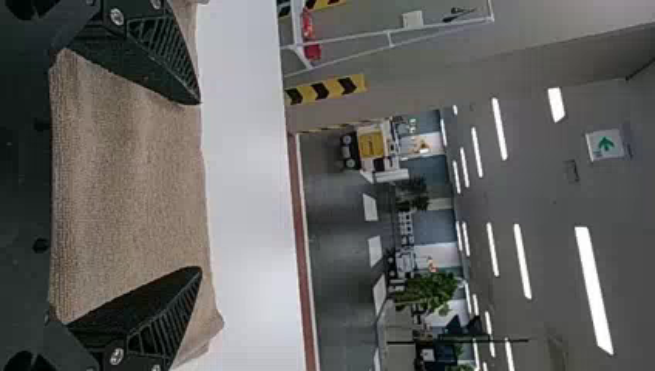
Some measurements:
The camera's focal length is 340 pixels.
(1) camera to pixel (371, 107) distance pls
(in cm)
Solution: approximately 261.9 centimeters
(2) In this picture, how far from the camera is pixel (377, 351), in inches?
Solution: approximately 238.0 inches
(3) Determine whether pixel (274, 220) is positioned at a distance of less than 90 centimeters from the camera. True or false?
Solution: true
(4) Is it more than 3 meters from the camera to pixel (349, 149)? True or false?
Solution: true
